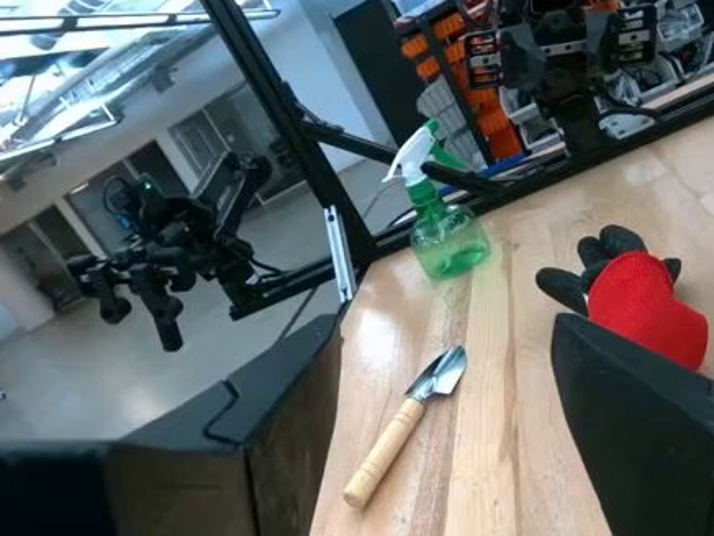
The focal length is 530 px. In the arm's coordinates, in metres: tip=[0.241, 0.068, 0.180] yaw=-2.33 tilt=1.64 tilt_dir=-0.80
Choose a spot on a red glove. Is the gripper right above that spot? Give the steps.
Red glove: pixel (628, 281)
Where the gripper would land: below the picture
Gap right in the picture ≈ 0.085 m
Gap up in the picture ≈ 0.211 m
Picture right, in the arm's axes = (cos(yaw), sin(yaw)) = (cos(-2.33), sin(-2.33)) = (-0.688, -0.725)
Picture up, in the arm's axes = (-sin(yaw), cos(yaw)) = (0.725, -0.688)
Move = gap right × picture right + gap up × picture up = 0.085 × (-0.688, -0.725) + 0.211 × (0.725, -0.688) = (0.094, -0.207) m
New position = tip + move = (0.241, 0.068) + (0.094, -0.207) = (0.335, -0.139) m
Length of the move = √(0.094² + (-0.207)²) = 0.227 m
Lined up (within 0.02 m)? 0.227 ≥ 0.02, so no
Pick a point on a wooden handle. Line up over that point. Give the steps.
Wooden handle: pixel (366, 479)
Where the gripper would land: below the picture
Gap right in the picture ≈ -0.130 m
Gap up in the picture ≈ 0.206 m
Picture right, in the arm's axes = (cos(yaw), sin(yaw)) = (cos(-2.33), sin(-2.33)) = (-0.688, -0.725)
Picture up, in the arm's axes = (-sin(yaw), cos(yaw)) = (0.725, -0.688)
Move = gap right × picture right + gap up × picture up = -0.130 × (-0.688, -0.725) + 0.206 × (0.725, -0.688) = (0.239, -0.047) m
New position = tip + move = (0.241, 0.068) + (0.239, -0.047) = (0.480, 0.021) m
Length of the move = √(0.239² + (-0.047)²) = 0.244 m
Lined up to begin with (within 0.02 m)? 0.244 ≥ 0.02, so no
